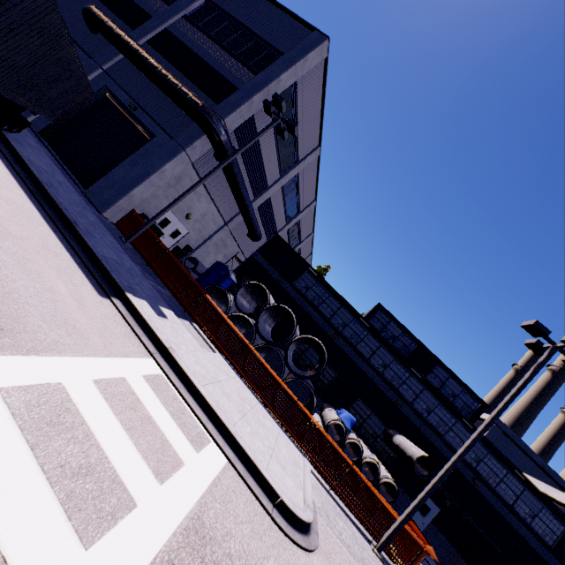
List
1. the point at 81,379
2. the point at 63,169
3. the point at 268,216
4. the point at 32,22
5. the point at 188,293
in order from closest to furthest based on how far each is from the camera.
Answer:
the point at 81,379, the point at 32,22, the point at 188,293, the point at 63,169, the point at 268,216

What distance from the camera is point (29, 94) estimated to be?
352 inches

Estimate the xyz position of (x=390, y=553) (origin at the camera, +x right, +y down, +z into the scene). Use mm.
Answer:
(3768, 9459, 9844)

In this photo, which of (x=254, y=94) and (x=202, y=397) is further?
(x=254, y=94)

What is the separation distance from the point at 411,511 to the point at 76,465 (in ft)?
36.0

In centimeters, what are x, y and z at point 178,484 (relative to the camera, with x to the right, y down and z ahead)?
(-155, 302, 422)

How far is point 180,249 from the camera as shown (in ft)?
65.2

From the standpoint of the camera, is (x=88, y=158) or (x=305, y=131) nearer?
(x=88, y=158)

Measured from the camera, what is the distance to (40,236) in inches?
261

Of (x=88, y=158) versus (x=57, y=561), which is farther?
(x=88, y=158)

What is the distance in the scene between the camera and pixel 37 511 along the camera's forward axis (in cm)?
248

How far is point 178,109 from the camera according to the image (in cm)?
1498

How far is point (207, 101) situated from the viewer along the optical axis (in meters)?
15.0

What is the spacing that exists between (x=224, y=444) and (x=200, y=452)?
1.01 metres

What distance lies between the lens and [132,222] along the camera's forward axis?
553 inches

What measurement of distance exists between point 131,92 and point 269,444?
61.2 feet

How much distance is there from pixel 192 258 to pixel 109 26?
42.9 feet

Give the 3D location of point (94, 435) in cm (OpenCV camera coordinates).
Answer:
(-240, 196, 361)

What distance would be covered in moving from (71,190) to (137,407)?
10770 mm

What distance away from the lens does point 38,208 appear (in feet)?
25.7

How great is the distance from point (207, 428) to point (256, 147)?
1662cm

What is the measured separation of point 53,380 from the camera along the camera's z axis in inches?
147

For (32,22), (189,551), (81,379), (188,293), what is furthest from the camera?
(188,293)
